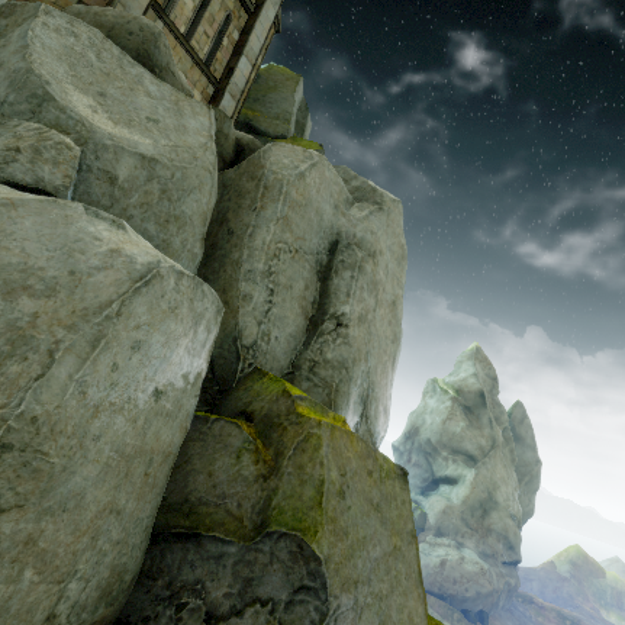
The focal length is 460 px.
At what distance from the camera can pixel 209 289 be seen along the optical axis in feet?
23.3

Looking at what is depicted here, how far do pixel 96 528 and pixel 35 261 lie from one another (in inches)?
123

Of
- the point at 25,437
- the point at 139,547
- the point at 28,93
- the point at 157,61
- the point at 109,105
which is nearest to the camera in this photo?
the point at 25,437

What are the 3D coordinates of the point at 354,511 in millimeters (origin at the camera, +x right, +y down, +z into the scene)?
(793, 3451, 8247)

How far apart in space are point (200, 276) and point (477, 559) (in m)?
45.3

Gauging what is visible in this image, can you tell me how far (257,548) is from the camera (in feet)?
24.2

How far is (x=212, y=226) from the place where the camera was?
1180 centimetres

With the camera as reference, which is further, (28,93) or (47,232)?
(28,93)

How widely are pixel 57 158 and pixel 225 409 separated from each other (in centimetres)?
551

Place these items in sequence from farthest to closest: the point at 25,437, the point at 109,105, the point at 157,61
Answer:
the point at 157,61
the point at 109,105
the point at 25,437

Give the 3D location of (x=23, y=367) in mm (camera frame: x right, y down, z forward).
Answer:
(-2738, 514, 4902)

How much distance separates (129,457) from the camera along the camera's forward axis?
6.14 metres

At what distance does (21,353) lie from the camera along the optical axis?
16.3ft

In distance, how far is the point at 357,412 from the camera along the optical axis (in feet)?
43.8

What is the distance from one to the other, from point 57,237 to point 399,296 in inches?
489

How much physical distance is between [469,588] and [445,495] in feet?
36.2

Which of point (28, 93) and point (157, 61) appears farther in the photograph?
point (157, 61)

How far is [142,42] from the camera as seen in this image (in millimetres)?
10589

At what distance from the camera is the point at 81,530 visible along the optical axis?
5635 millimetres

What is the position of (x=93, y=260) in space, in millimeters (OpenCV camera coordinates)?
(-2479, -623, 5701)

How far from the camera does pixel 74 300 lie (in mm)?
5391

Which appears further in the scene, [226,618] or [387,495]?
[387,495]

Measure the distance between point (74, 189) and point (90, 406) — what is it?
412 cm
